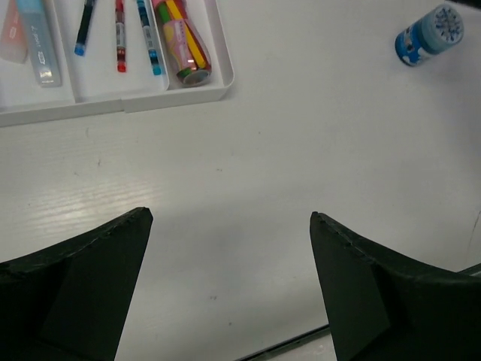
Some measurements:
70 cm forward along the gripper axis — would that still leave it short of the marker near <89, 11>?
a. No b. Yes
a. No
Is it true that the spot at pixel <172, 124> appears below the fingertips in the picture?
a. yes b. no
b. no
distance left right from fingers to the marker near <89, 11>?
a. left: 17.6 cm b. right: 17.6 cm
a. left: 17.6 cm
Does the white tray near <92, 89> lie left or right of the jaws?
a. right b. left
b. left
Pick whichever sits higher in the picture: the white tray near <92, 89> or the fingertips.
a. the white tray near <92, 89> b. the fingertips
a. the white tray near <92, 89>
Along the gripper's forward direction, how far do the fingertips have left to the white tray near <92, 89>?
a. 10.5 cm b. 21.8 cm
b. 21.8 cm
